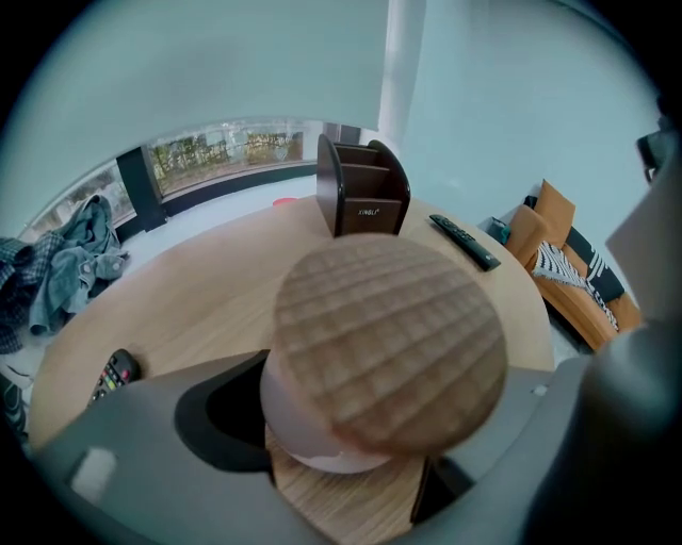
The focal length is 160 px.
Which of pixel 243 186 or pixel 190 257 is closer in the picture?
pixel 190 257

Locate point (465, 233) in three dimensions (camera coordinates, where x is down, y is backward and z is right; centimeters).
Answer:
(-6.8, -24.1, 22.2)

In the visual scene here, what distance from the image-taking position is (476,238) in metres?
0.277

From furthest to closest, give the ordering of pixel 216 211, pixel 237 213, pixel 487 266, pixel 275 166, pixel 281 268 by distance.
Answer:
pixel 275 166
pixel 237 213
pixel 216 211
pixel 487 266
pixel 281 268

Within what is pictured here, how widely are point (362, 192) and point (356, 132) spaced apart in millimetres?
768

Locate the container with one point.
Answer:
[389, 342]

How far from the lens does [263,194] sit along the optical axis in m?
0.515

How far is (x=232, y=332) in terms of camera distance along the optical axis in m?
0.111

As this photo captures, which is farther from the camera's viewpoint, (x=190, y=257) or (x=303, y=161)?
(x=303, y=161)

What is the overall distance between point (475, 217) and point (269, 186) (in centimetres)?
144.7

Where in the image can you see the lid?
(394, 318)

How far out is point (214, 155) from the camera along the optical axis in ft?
1.456

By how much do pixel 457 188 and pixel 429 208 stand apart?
98.6 centimetres

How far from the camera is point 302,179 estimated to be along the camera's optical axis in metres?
0.645

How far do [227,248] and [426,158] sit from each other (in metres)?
1.159

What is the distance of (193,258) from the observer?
0.545ft

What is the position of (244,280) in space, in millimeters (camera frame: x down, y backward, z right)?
(9, -150, -98)

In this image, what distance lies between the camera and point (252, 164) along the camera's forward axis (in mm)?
560

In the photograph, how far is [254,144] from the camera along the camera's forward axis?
1.691 ft
